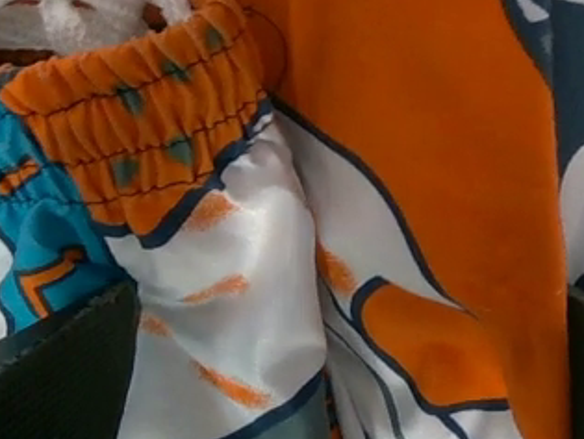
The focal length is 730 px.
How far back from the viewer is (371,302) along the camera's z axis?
136mm

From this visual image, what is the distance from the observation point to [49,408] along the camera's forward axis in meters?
0.103

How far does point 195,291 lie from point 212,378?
1.9 centimetres

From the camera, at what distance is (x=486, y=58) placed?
11.0cm

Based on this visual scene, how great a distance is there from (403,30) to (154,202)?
4.9cm

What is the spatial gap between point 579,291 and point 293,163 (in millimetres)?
56

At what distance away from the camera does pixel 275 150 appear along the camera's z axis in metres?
0.125

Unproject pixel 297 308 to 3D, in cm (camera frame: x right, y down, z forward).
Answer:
(0.1, 1.6, 13.1)

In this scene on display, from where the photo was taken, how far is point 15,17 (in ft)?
0.425

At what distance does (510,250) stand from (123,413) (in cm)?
7.9

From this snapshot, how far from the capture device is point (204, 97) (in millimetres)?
116

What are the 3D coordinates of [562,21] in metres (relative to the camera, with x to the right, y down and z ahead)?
(0.044, -0.033, 0.116)

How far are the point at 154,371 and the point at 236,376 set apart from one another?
0.016 m

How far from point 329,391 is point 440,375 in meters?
0.027

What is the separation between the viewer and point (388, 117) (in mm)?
119

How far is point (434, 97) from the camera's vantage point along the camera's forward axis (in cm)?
11.5

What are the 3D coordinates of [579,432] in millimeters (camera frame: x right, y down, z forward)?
(50, 37, 123)

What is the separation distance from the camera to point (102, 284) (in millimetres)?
132
